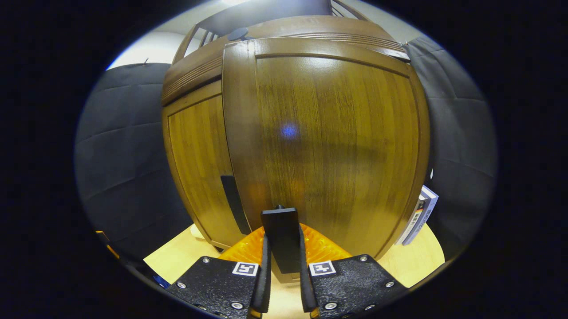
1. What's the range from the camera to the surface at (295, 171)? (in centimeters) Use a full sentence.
The range from the camera to the surface at (295, 171) is 13.9 centimeters.
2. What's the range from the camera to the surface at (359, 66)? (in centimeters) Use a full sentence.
The range from the camera to the surface at (359, 66) is 8.7 centimeters.
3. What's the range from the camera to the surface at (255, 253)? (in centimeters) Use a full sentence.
The range from the camera to the surface at (255, 253) is 8.1 centimeters.
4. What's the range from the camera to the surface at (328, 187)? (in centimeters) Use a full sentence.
The range from the camera to the surface at (328, 187) is 13.8 centimeters.
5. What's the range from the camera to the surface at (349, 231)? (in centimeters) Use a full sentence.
The range from the camera to the surface at (349, 231) is 15.0 centimeters.
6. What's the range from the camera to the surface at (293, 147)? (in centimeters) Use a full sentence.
The range from the camera to the surface at (293, 147) is 13.0 centimeters.
